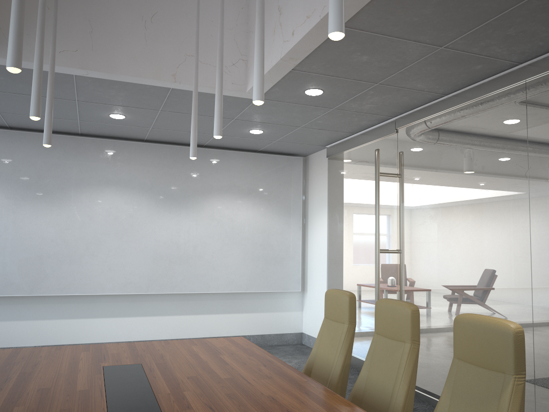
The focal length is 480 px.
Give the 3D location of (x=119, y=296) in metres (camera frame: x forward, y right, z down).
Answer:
(7.73, -2.51, 1.48)

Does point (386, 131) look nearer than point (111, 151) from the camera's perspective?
Yes

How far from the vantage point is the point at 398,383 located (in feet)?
9.89

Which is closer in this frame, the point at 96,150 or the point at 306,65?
the point at 306,65

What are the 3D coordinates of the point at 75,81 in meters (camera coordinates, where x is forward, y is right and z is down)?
(5.13, -2.15, -1.35)

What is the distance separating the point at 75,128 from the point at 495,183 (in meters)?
5.86

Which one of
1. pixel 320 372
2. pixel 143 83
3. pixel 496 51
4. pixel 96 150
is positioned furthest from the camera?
pixel 96 150

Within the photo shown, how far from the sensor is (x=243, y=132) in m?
7.30

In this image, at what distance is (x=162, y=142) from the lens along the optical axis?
8.12m

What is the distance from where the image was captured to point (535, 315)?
4230 mm

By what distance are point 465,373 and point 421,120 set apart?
389 centimetres

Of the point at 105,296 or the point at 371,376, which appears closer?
the point at 371,376

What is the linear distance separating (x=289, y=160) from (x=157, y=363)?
5.79 m

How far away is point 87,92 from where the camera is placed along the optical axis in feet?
18.0

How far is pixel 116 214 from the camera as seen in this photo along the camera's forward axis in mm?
7613

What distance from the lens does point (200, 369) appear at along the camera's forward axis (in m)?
3.30

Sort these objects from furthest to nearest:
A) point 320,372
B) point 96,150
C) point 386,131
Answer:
1. point 96,150
2. point 386,131
3. point 320,372

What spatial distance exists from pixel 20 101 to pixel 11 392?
4.30 meters

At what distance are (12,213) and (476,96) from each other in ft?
21.3

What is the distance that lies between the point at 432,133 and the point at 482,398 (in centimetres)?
380

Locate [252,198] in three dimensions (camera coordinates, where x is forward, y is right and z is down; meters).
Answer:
(8.46, -0.39, -0.14)

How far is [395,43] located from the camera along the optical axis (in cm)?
406

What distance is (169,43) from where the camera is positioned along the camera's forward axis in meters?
5.09
